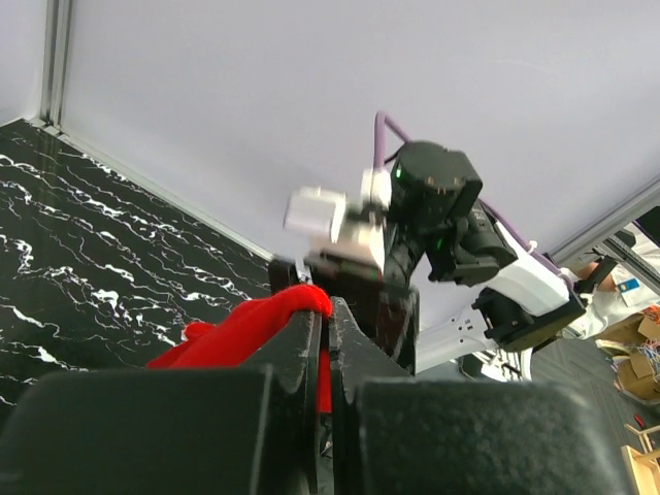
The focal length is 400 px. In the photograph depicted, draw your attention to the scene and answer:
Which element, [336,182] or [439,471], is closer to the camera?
[439,471]

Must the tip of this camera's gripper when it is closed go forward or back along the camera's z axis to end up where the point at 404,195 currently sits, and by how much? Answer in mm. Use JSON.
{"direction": "forward", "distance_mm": 164}

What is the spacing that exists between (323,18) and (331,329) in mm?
668

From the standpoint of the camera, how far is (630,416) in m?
2.848

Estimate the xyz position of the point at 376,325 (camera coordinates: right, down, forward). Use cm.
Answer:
(3.2, 5.2, 28.4)

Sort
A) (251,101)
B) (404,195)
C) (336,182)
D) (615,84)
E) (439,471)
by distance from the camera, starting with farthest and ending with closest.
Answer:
(336,182)
(251,101)
(615,84)
(404,195)
(439,471)

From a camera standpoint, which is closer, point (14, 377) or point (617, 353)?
point (14, 377)

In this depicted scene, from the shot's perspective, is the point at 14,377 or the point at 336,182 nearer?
the point at 14,377

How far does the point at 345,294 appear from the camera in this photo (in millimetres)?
296

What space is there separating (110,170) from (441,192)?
0.756 meters

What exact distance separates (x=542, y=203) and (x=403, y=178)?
1.835 ft

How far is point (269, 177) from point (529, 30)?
20.57 inches

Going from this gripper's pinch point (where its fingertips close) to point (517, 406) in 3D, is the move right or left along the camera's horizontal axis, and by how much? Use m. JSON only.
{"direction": "right", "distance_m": 0.017}

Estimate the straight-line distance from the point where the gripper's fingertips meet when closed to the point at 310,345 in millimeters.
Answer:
57

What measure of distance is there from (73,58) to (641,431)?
3.737 meters

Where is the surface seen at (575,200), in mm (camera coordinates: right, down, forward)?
(448, -93, 731)

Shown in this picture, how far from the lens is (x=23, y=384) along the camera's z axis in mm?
525

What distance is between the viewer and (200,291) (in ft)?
2.478

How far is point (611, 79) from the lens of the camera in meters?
0.606

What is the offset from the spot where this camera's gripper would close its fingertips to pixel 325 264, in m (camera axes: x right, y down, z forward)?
(-0.003, -0.010, 0.145)

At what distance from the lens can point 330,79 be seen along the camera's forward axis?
2.288 ft

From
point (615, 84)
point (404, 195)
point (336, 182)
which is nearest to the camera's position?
point (404, 195)

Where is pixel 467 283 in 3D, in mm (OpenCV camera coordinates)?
(129, 30, 381)

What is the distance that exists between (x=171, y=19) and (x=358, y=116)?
1.196 feet

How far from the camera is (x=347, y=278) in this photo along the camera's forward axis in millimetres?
290

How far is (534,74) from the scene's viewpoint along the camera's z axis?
2.043 feet

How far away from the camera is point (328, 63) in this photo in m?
0.682
